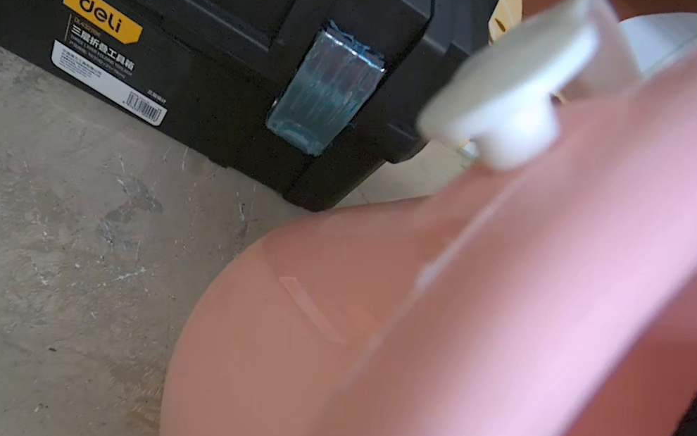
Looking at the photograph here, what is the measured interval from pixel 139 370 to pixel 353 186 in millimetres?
211

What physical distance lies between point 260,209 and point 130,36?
15.2cm

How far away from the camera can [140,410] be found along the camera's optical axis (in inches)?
9.85

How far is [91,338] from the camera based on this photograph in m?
0.253

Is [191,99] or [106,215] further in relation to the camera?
[191,99]

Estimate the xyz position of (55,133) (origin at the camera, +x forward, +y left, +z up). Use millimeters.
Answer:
(306, 205, 58)

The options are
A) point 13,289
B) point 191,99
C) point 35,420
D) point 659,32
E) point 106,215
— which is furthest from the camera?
point 659,32

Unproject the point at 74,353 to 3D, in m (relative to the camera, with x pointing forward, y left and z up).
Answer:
(0.243, 0.160, -0.073)

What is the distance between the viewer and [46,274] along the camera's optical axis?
25.5 centimetres

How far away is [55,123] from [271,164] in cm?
16.2

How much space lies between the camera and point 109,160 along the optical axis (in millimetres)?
322

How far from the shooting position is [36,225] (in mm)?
266

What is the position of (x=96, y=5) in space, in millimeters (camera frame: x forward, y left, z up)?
(284, 156, 124)

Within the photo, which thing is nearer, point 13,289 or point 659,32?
point 13,289

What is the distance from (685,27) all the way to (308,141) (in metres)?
0.415

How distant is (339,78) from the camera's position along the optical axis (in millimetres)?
308

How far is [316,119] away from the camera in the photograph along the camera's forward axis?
1.070ft

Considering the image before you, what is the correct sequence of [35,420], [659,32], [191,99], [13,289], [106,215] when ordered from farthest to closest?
[659,32] > [191,99] > [106,215] > [13,289] > [35,420]

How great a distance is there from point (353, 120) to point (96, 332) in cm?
20.8

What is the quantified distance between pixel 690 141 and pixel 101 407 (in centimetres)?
27.3

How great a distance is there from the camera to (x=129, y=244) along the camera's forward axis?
0.300m

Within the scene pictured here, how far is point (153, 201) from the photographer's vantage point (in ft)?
1.078
